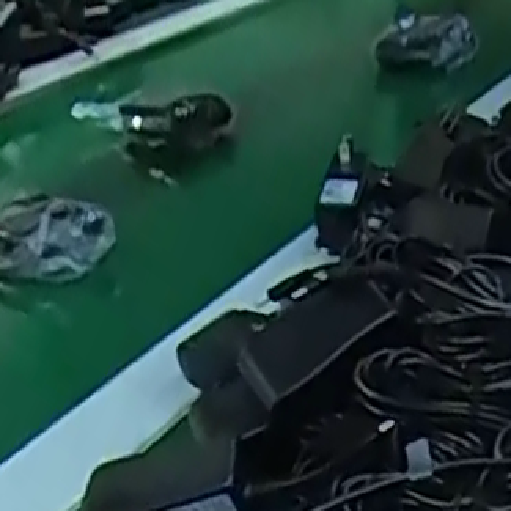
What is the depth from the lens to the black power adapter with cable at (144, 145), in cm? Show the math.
Edges: (75, 119), (232, 109)
Physical span parallel to the image plane: about 14.2 cm
Apparent span = sqrt((232 - 75)^2 + (119 - 109)^2) = 157 px
Focal length: about 1030 px
Distance from the camera = focal length * physical span / apparent span = 1030 * 14.2 / 157 = 93.2 cm
